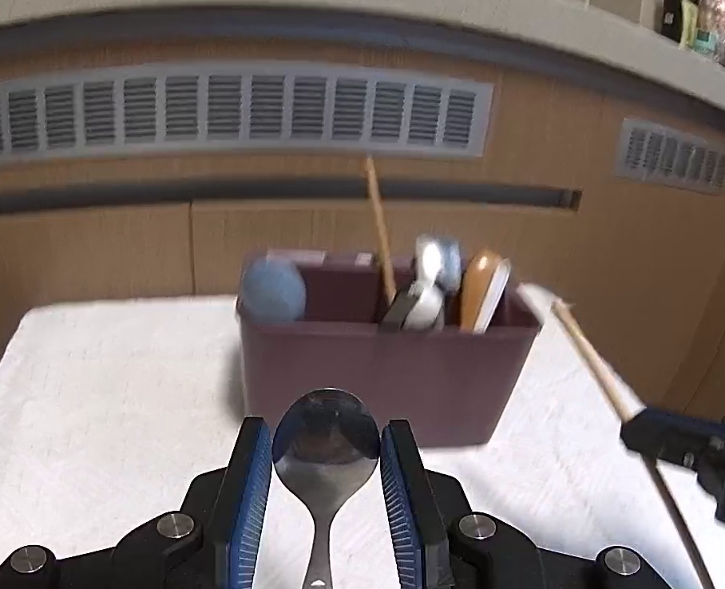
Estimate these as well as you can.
The camera's distance to the surface at [709, 180] is greater than its distance to the surface at [295, 136] by 17.6 cm.
The range from the camera to the surface at [616, 88] is 49.0 cm.
Straight-line distance, the surface at [246, 216] to the surface at [616, 88]: 44.9 cm.
From the camera's viewpoint, the closer of the surface at [196, 523] and the surface at [17, 7] is the surface at [196, 523].
